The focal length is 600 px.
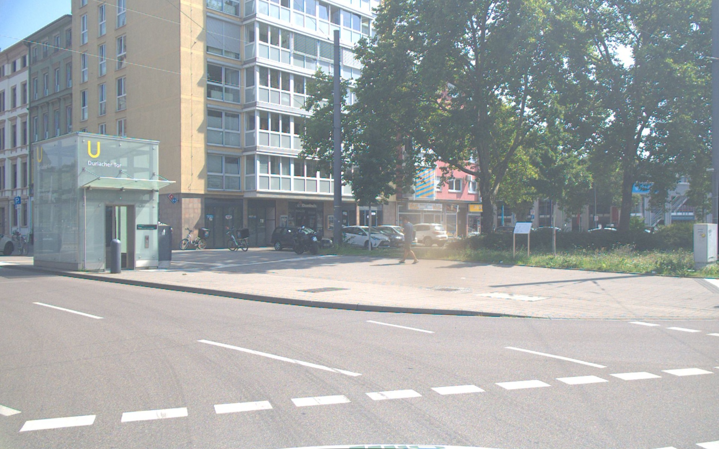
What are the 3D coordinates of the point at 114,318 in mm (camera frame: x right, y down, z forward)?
(-4034, 1503, 9719)

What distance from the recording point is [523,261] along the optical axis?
2088 centimetres

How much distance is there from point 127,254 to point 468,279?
1180 cm

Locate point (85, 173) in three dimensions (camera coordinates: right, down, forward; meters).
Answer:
(-8.95, -1.43, 19.37)

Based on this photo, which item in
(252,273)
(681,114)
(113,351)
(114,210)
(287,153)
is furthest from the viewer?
(287,153)

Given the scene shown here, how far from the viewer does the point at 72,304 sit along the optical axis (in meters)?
11.5

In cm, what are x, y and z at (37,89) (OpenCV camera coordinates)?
(-2870, -1095, 5289)

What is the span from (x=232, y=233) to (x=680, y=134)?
24251 millimetres

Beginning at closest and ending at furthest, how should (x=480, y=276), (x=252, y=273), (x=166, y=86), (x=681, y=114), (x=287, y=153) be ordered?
(x=480, y=276), (x=252, y=273), (x=681, y=114), (x=166, y=86), (x=287, y=153)

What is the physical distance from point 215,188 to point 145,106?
23.3 feet

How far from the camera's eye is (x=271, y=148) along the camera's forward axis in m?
39.4

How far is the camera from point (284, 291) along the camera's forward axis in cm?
1315

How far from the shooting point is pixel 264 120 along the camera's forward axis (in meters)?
39.4

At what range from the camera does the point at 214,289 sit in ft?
45.3

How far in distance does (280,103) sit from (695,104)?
2430 centimetres

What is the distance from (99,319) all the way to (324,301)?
414 centimetres

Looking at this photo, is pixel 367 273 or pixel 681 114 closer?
pixel 367 273

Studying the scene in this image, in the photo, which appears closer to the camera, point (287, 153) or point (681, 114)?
point (681, 114)

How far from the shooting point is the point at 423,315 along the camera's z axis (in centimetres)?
1046

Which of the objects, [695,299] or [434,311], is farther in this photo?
[695,299]

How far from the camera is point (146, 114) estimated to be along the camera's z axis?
38875 millimetres

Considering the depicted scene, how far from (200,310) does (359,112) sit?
21813 millimetres

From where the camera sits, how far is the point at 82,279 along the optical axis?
16.7 metres
